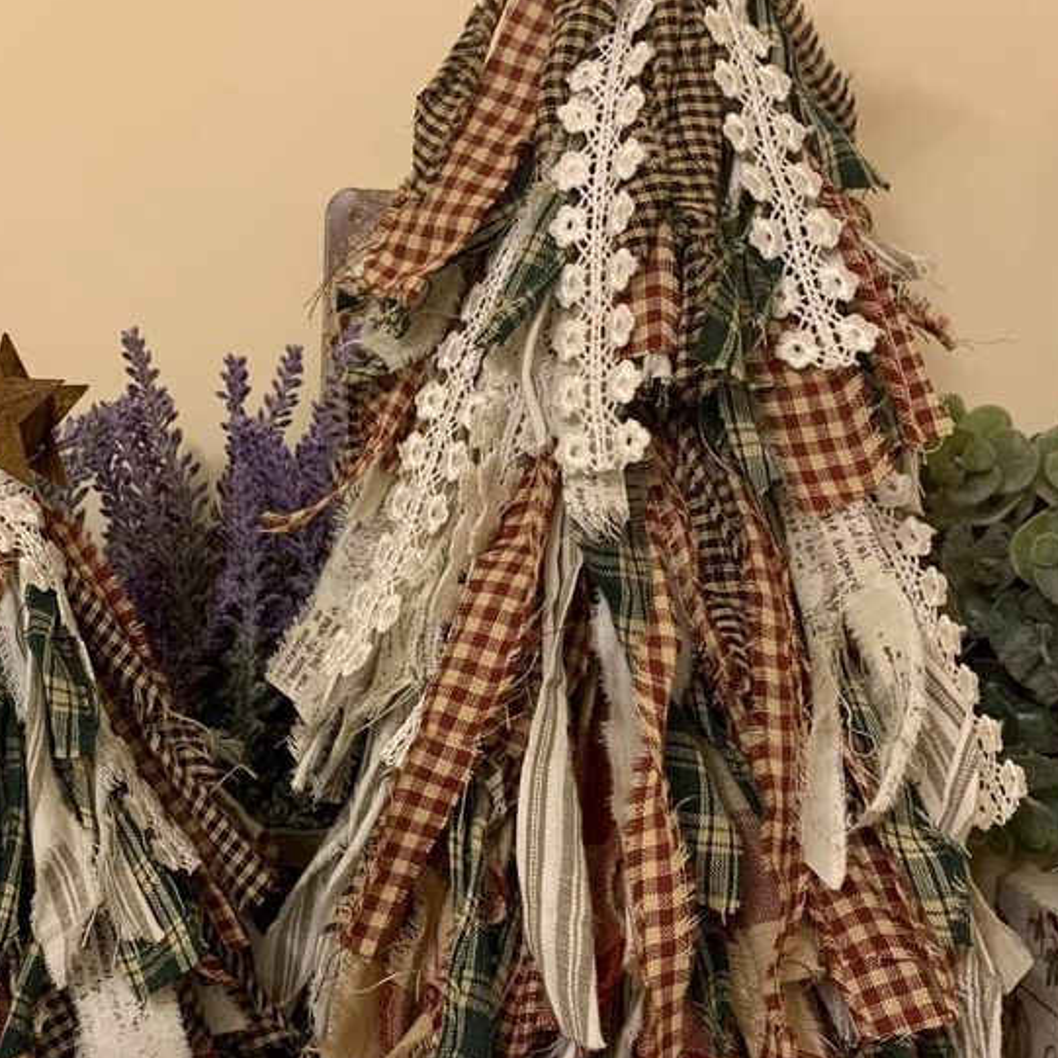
Between the red plaid fabric strip near column 781, row 837 and the floral arrangement near column 216, row 544, the one lying at greater depth is the floral arrangement.
Looking at the purple lavender sprig near column 151, row 513 and the white lace trim near column 601, row 272, the one further back is the purple lavender sprig.
